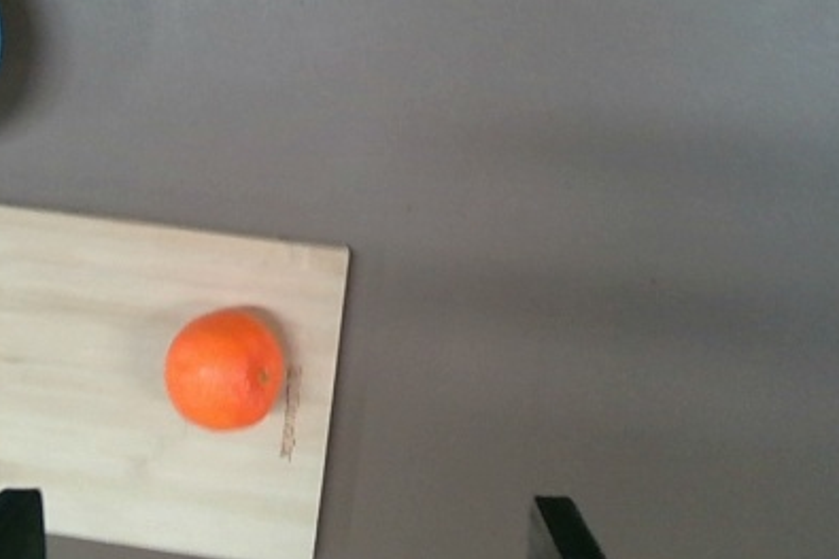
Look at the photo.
Should a planner that only sees the right half of the picture be able to grasp the orange at [228, 360]?
[A] yes
[B] no
Answer:
B
Which would be less likely to stick out past the edges of a small coaster if placed on it, the orange at [228, 360] or the cutting board at [81, 300]?
[A] the cutting board
[B] the orange
Answer:
B
